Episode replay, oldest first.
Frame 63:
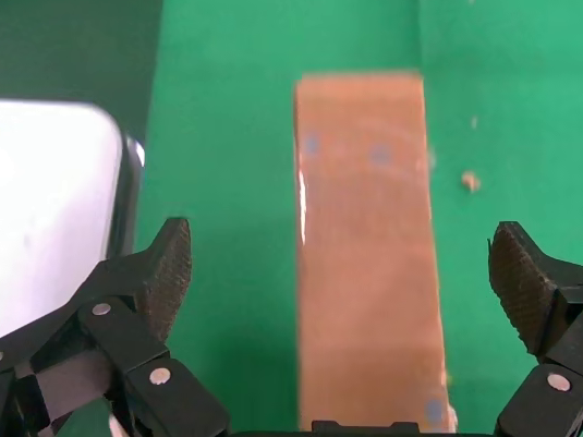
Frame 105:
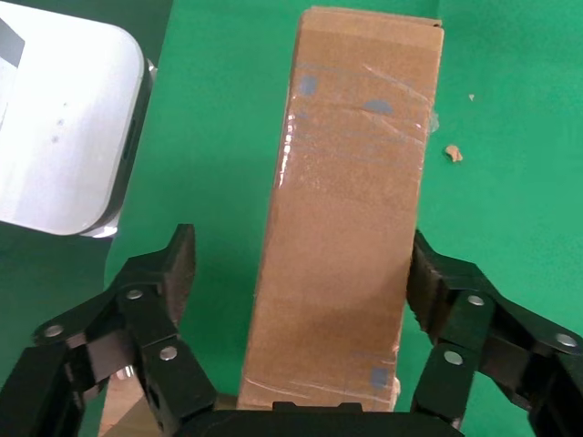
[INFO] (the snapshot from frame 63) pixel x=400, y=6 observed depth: 47cm.
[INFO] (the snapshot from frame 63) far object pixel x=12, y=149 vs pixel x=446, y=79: Pixel x=12, y=149.
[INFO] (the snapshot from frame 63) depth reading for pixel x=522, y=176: 41cm.
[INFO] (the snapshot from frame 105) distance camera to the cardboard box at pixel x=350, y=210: 13cm.
